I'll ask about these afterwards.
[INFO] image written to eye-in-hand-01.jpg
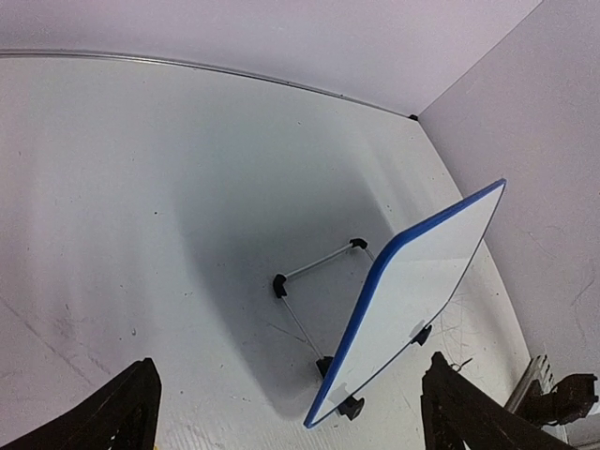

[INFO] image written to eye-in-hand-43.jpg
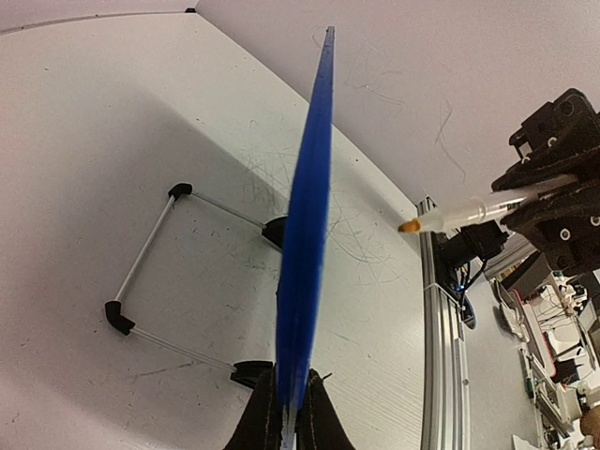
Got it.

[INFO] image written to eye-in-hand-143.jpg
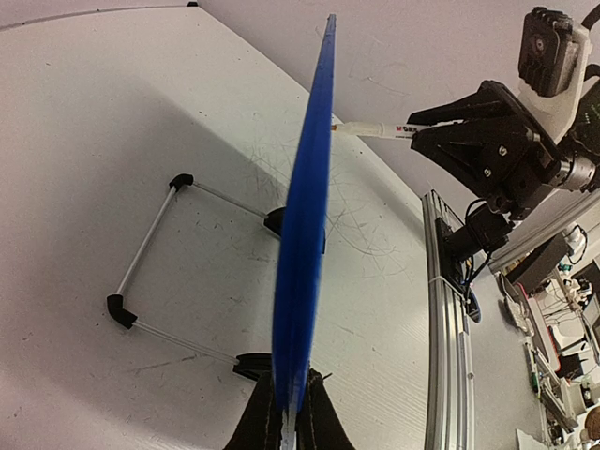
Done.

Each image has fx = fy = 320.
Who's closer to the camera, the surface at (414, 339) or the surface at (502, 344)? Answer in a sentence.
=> That's the surface at (414, 339).
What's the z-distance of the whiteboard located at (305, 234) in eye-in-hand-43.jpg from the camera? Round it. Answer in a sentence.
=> The whiteboard located at (305, 234) in eye-in-hand-43.jpg sits about 5 centimeters away.
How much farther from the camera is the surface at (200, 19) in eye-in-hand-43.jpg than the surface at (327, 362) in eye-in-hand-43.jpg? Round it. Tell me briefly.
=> 33 centimeters.
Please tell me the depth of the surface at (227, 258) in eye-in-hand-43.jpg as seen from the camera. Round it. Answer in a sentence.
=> I'd say 29 centimeters.
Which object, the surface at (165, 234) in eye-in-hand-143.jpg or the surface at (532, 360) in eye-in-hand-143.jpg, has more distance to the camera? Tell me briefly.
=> Probably the surface at (532, 360) in eye-in-hand-143.jpg.
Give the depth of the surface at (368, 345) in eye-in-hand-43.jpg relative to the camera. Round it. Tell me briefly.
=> Close to 34 centimeters.
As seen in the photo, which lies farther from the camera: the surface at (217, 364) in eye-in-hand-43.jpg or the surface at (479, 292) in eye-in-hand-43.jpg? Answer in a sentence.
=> That would be the surface at (479, 292) in eye-in-hand-43.jpg.
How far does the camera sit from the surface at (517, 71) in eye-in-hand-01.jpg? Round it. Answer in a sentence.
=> I'd estimate 61 centimeters.
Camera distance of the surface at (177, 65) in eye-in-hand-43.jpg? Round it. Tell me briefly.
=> 44 centimeters from the camera.
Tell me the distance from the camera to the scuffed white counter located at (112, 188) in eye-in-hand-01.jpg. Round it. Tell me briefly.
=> Estimated at 29 centimeters.
